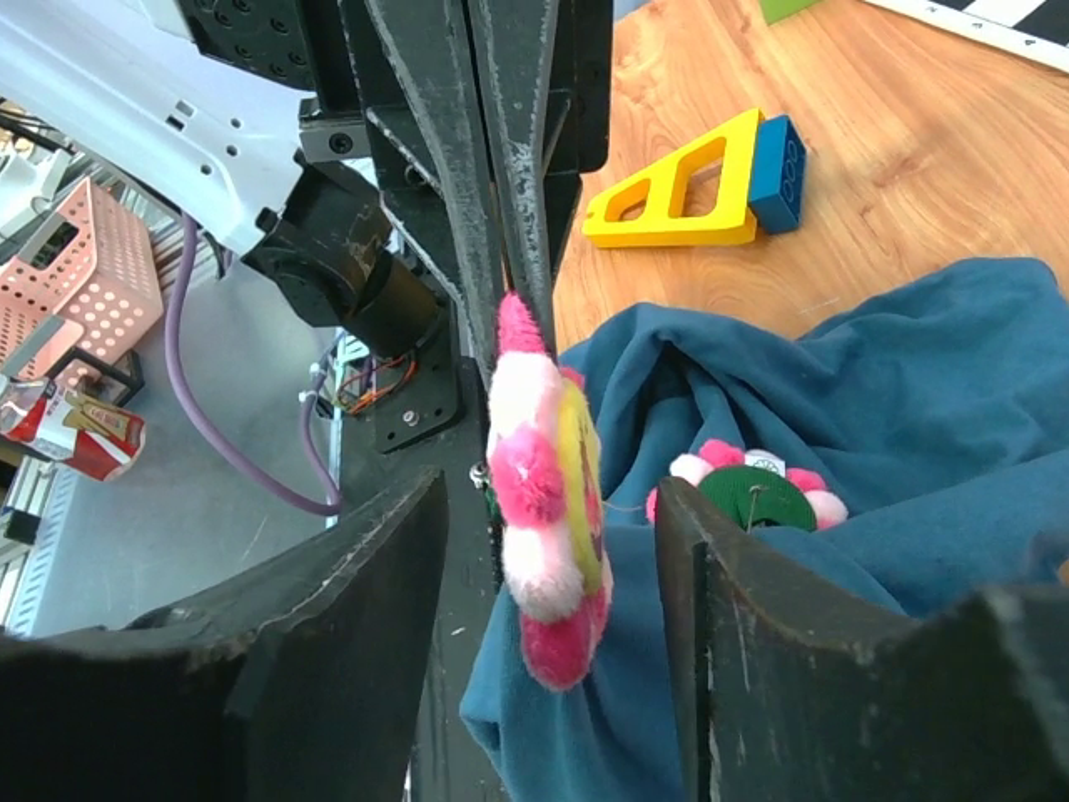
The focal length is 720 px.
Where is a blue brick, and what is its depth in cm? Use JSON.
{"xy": [779, 162], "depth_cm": 40.8}
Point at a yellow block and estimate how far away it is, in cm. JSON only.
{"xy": [655, 187], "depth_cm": 46.4}
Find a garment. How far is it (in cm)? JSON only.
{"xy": [951, 401], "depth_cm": 28.8}
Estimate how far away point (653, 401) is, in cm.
31.5
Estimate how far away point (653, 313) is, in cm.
30.9
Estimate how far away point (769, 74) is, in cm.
50.1
